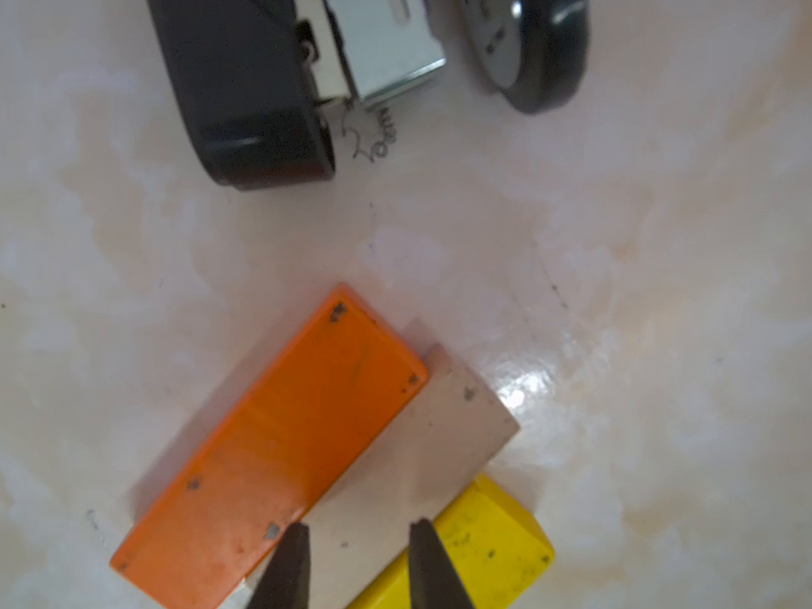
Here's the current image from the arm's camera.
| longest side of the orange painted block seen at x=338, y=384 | 3.5 inches |
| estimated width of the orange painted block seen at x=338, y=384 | 1.2 inches |
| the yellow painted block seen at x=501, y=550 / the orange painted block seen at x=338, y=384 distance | 2.2 inches |
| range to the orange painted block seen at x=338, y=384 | 4.0 inches |
